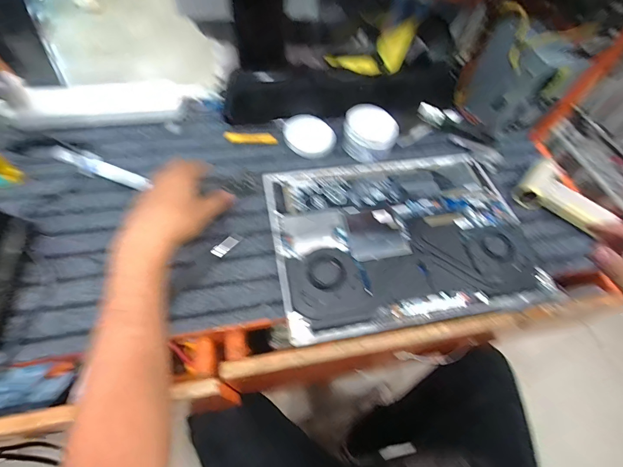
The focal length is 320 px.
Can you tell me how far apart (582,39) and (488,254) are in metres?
0.358

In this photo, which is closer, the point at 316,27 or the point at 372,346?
the point at 372,346

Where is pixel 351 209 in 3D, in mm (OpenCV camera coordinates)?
(59, -36, 471)

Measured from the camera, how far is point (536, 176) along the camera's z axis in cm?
50.2

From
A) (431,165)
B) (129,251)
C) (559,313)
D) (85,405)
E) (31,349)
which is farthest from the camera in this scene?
(431,165)

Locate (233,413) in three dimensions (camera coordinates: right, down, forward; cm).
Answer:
(-13.7, 31.8, 56.6)

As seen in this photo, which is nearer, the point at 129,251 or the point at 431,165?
the point at 129,251

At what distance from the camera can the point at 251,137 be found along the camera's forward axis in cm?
55.1

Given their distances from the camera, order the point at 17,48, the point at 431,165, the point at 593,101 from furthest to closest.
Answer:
the point at 17,48 → the point at 593,101 → the point at 431,165

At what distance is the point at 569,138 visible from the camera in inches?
40.78

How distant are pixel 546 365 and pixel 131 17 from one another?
112.17 inches

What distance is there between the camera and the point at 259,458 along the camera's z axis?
0.553 metres

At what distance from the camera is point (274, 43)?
1.645ft

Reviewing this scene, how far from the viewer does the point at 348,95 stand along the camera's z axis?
1.788 feet

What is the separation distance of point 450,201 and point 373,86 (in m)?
0.235

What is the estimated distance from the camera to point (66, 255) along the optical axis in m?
0.408

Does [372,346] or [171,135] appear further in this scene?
[171,135]

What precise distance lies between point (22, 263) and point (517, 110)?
77.1cm

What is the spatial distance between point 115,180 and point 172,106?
0.576 feet

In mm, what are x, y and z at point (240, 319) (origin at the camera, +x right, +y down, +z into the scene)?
(-88, 106, 397)

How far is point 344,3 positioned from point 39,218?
94.5 centimetres

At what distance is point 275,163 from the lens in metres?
0.523

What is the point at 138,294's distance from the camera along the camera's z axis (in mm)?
306
